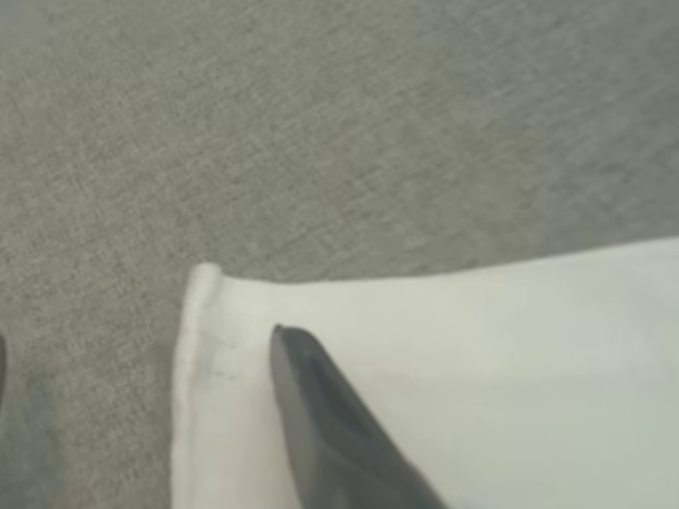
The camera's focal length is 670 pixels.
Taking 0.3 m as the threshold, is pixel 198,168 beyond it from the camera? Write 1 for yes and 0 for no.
0
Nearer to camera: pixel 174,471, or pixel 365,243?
Pixel 174,471.
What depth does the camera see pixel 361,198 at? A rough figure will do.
~0.13 m.
